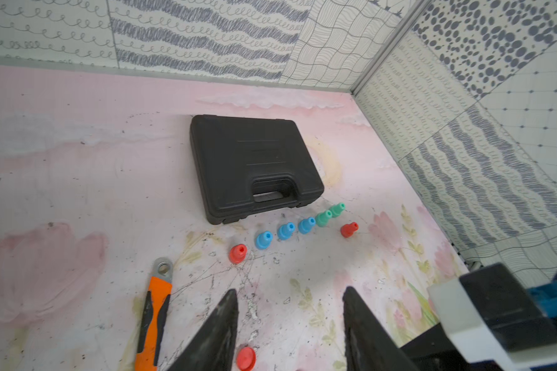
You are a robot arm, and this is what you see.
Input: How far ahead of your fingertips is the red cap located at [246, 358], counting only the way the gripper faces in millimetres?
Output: 96
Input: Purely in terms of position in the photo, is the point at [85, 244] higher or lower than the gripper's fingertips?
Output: higher
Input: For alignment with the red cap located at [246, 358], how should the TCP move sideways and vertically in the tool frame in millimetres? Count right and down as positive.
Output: -63, 252
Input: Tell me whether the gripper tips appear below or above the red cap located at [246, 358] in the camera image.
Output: above
